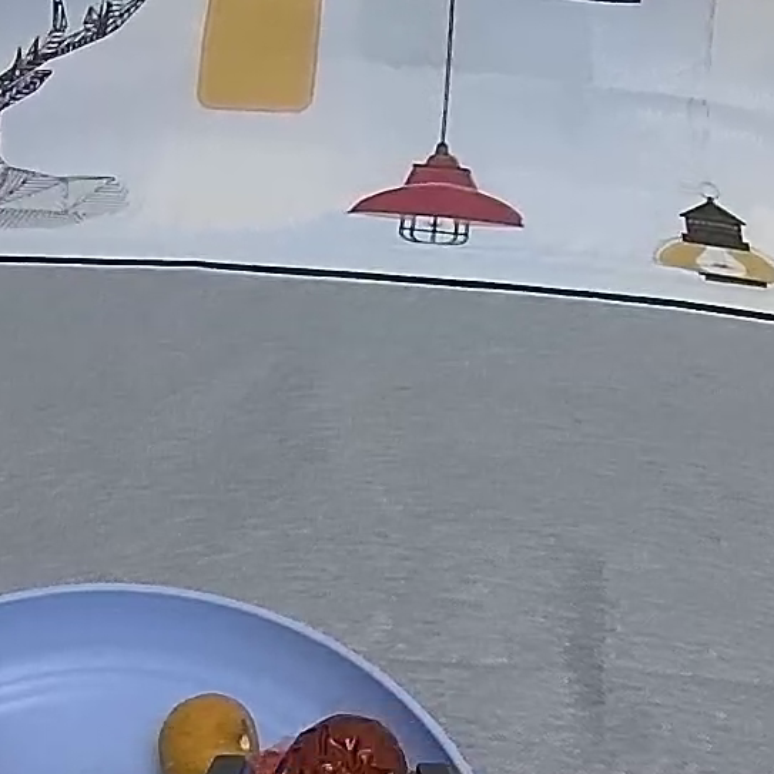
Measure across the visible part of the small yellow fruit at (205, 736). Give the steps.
Real span ≈ 2.6 cm
Endpoints: (160, 767), (244, 710)
Span in the image = √((244 - 160)² + (767 - 710)²) = 102 px
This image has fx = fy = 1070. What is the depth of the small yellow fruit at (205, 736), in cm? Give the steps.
Depth = focal length · real span / span in the image = 1070 · 2.6 / 102 = 27.3 cm
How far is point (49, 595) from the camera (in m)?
0.29
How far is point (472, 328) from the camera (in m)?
0.43
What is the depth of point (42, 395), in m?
0.40
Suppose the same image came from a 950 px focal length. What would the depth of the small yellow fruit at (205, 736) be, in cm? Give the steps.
Depth = focal length · real span / span in the image = 950 · 2.6 / 102 = 24.2 cm
